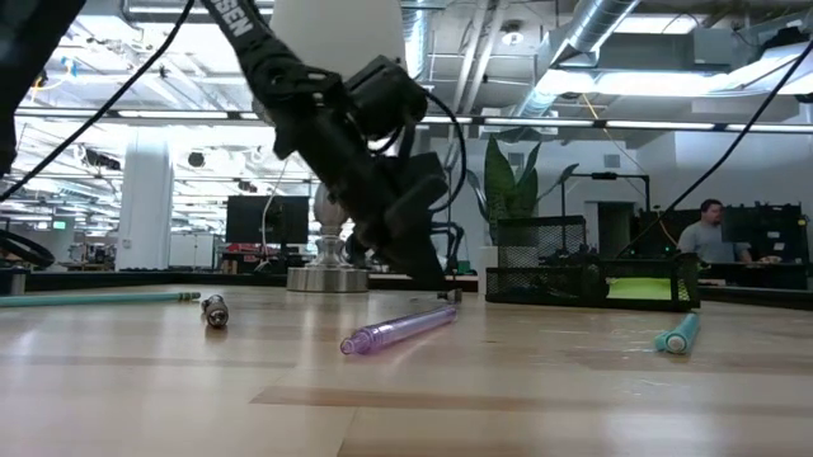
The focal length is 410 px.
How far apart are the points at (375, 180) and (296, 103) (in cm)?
10.4
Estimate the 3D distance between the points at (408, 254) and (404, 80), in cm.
16.9
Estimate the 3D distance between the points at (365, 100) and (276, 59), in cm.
8.9
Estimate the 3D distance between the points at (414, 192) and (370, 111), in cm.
11.3
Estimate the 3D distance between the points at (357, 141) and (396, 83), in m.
0.068
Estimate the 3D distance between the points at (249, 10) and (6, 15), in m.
0.215
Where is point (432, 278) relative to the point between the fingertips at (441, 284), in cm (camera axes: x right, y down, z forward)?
-1.0, -0.8, -1.4
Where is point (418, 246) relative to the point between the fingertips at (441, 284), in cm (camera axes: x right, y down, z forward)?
-2.4, -4.0, -1.7
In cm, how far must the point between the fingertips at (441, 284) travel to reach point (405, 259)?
5.5
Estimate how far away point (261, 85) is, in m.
0.383
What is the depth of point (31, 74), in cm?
40.5
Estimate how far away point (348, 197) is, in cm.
39.7
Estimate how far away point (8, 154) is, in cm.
40.5
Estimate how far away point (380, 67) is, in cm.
42.2
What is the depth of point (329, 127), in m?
0.393
